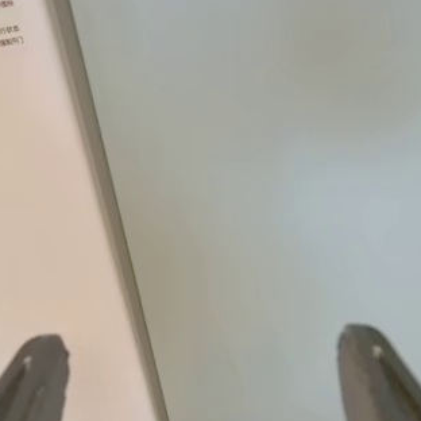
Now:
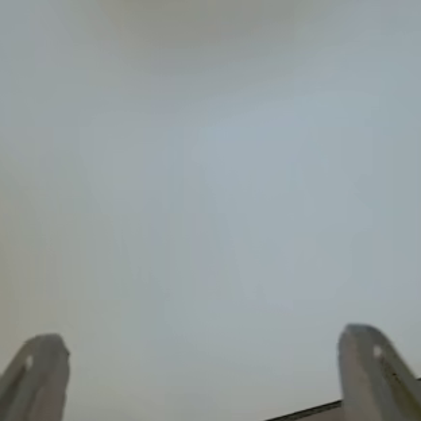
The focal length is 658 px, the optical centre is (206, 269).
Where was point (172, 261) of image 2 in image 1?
[316, 334]
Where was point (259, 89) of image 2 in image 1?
[413, 227]
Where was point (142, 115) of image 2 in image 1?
[328, 228]
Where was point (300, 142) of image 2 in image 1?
out of view
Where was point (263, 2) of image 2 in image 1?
out of view
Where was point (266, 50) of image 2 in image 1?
out of view
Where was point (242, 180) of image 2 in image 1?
[384, 287]
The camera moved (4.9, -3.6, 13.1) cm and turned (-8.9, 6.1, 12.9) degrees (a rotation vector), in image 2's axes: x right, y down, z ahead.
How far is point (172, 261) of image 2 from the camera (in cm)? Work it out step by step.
In image 1: (316, 334)
Lens distortion: small
Corrected for the turn = (316, 334) rotated by (8.9, -6.1, -12.9) degrees = (246, 214)
Parallax in x = 246 - 172 = 74 px
Pixels from centre = 246 - 206 = 40 px
Depth = (focal length * move right - pixels from centre * move ahead) / parallax = (658 * 4.9 - 40 * 13.1) / 74 = (3224.2 - 524) / 74 = 2700.2 / 74 = 36.5 cm
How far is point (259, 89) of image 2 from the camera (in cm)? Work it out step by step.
In image 1: (413, 227)
Lens distortion: small
Corrected for the turn = (413, 227) rotated by (8.9, -6.1, -12.9) degrees = (317, 88)
Parallax in x = 317 - 259 = 58 px
Pixels from centre = 317 - 206 = 111 px
Depth = (focal length * move right - pixels from centre * move ahead) / parallax = (658 * 4.9 - 111 * 13.1) / 58 = (3224.2 - 1454.1) / 58 = 1770.1 / 58 = 30.5 cm
